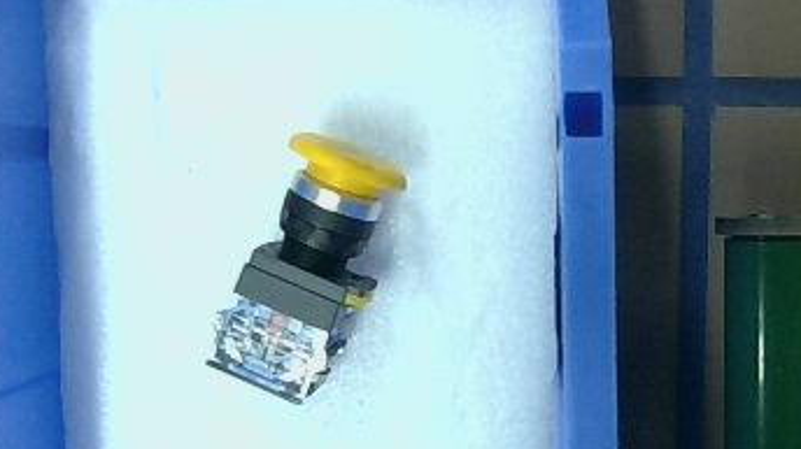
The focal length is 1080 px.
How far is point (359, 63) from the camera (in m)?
0.35
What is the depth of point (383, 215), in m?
0.35
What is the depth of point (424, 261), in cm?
35.3
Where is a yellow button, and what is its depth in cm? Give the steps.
Location: (341, 168)
Opposite edges: (292, 148), (401, 189)
Size in the image = √((401 − 292)² + (189 − 148)²) = 116 px
Actual size ≈ 3.5 cm
Depth = focal length × actual size ÷ size in the image = 1080 × 3.5 ÷ 116 = 32.6 cm
